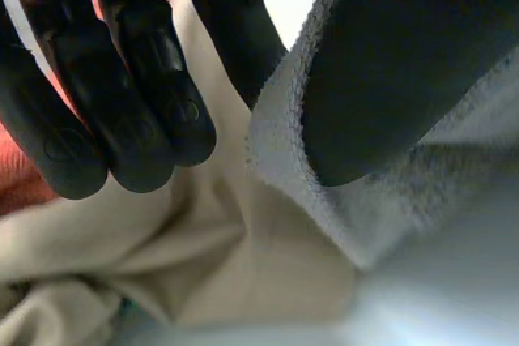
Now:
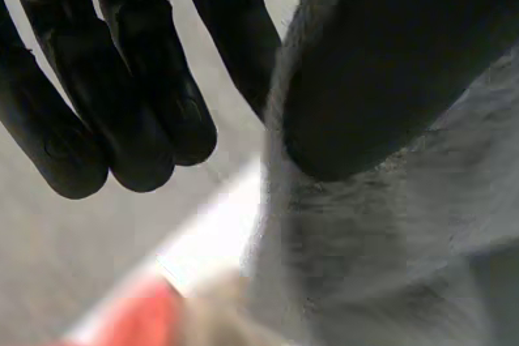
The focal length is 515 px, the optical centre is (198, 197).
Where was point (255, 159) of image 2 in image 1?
out of view
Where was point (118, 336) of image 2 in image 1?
hidden
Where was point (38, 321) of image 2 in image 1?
hidden
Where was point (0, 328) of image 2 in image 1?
hidden
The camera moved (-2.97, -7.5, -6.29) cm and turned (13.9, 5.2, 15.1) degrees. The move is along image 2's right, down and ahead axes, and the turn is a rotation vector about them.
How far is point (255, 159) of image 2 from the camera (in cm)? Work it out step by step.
Match in image 1: out of view, so can't triangulate
Depth ≈ 73.1 cm
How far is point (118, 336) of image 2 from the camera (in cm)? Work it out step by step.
Match in image 1: hidden, so can't triangulate
Depth ≈ 28.8 cm
